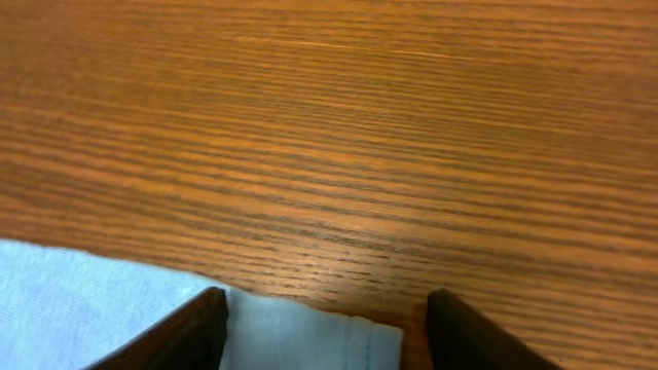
Prompt: So how far away from us is the spot at (75, 44) in this picture in centimetres? Round it. Leave out the unit.
Response: 16

Prompt: Say how far the spot at (19, 183) is from the spot at (475, 221). Use centimetres. Round it. Leave out the unit.
Response: 18

Prompt: For this image, determine the depth of the spot at (19, 183). Use centimetres. Round it. Leave out the unit.
Response: 13

Prompt: how much further back is the spot at (444, 29) compared to the spot at (344, 220)
Use centimetres. Round it. Leave out the unit.
Response: 3

Prompt: Estimate how far from the lens the spot at (302, 234) is. Use centimetres. Round it. Leave out the unit.
Response: 12

